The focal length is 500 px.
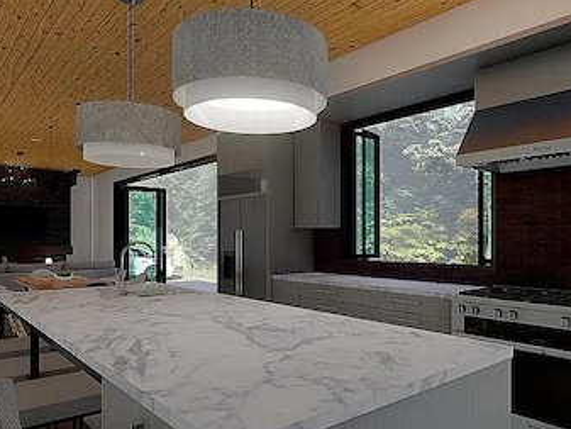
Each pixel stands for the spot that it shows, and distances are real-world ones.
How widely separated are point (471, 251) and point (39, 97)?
4.67 meters

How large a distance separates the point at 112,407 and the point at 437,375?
854 mm

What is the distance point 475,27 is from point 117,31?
2.48 meters

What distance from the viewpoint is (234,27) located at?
5.16ft

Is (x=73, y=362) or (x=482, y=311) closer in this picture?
(x=73, y=362)

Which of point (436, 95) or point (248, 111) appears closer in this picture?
point (248, 111)

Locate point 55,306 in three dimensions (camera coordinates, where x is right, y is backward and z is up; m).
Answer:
(-1.09, -2.45, -0.44)

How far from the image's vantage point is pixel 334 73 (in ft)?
14.2

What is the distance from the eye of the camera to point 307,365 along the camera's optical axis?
131cm

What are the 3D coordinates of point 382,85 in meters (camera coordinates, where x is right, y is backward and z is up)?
(0.75, -3.88, 0.98)

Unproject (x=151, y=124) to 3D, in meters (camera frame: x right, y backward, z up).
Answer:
(-0.71, -2.82, 0.48)

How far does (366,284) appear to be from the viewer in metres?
3.99

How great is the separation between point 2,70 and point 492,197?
4355mm

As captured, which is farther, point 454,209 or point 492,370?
point 454,209

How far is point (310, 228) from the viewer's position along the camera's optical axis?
4.91 metres

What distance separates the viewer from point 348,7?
3.36 m

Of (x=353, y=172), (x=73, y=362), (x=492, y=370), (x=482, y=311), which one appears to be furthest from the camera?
(x=353, y=172)

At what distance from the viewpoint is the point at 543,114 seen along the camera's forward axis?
9.69 ft

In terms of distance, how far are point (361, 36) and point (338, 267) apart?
2.19 metres

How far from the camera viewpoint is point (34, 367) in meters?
2.46

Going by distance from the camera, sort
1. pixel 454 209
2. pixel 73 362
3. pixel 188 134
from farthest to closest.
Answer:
pixel 188 134 > pixel 454 209 > pixel 73 362

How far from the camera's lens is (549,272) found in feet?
10.9

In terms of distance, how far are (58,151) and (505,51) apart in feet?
26.6
